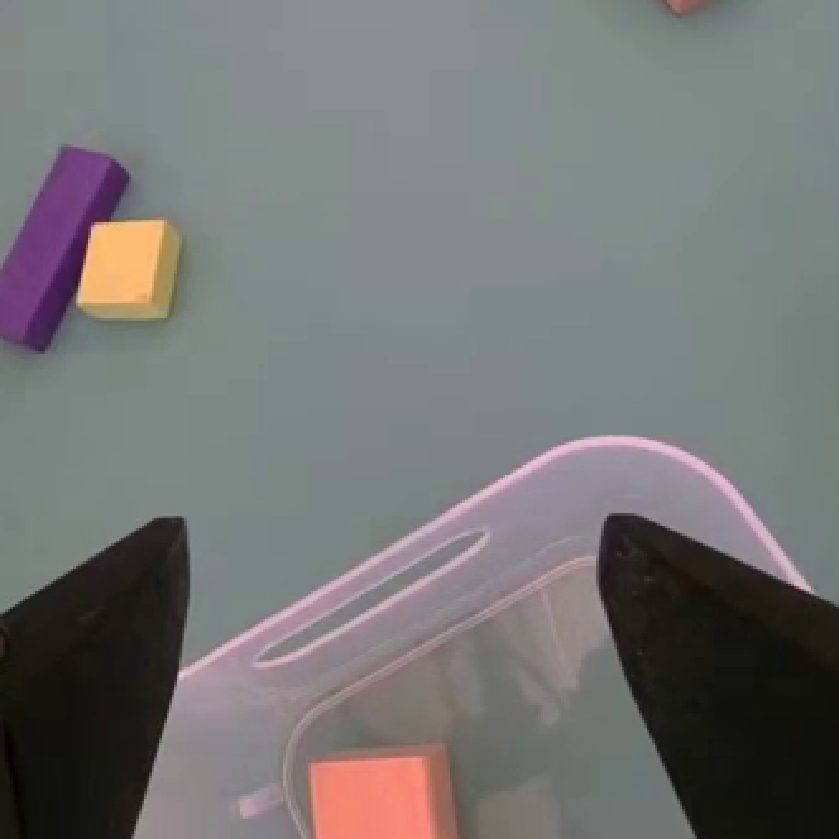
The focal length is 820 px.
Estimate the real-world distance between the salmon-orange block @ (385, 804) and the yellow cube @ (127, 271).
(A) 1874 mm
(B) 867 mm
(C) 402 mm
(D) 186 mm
(D)

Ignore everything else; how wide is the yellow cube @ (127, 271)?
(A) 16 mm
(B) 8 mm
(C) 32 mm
(C)

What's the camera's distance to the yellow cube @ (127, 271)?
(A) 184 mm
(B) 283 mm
(B)

